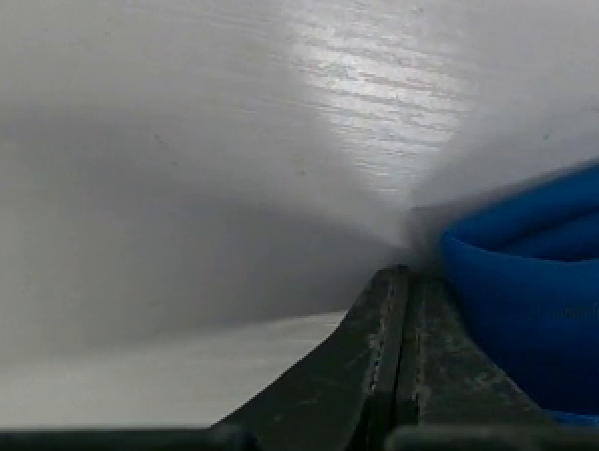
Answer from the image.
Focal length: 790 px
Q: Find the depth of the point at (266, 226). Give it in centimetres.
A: 13.6cm.
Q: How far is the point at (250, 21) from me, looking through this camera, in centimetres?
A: 11.5cm.
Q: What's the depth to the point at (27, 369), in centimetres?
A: 14.0cm.
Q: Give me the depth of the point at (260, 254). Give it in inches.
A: 5.5in.
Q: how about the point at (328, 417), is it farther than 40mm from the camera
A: Yes.
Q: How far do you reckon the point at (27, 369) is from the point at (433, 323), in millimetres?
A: 70mm.
